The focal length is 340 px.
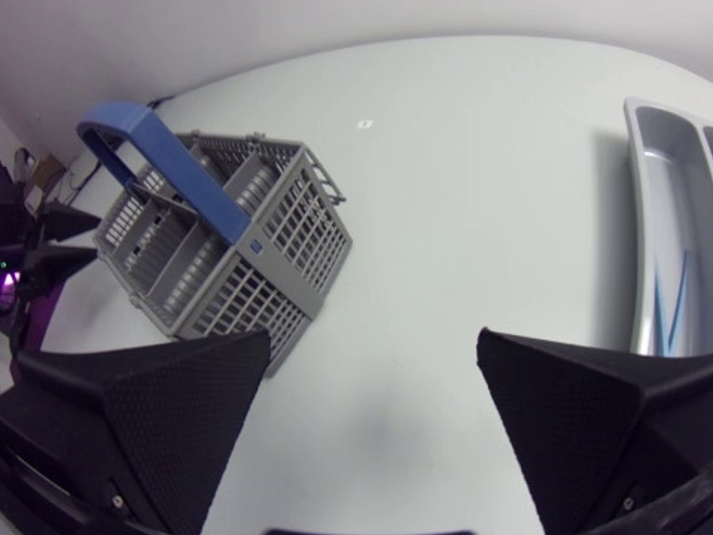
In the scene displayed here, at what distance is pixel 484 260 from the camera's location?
259mm

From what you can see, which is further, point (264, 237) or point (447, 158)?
point (447, 158)

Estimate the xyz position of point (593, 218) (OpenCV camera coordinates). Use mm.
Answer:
(205, -41, 240)

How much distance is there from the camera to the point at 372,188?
337mm

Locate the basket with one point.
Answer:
[215, 239]

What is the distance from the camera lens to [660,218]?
0.21 meters

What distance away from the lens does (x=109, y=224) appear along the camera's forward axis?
12.02 inches

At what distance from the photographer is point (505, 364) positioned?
0.08 metres

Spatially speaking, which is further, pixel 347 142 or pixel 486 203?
pixel 347 142

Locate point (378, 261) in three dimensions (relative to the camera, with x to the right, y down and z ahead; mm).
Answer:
(19, -5, 292)

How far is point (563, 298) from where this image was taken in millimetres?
221

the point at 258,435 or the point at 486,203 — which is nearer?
the point at 258,435

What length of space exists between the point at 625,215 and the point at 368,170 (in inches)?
10.43

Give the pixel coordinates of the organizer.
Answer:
(689, 209)

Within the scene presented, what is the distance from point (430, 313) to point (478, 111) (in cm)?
25.4

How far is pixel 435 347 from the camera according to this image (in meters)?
0.24

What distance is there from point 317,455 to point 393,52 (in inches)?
22.53

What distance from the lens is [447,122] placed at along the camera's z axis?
35.3 centimetres

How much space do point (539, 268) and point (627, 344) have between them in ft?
0.31
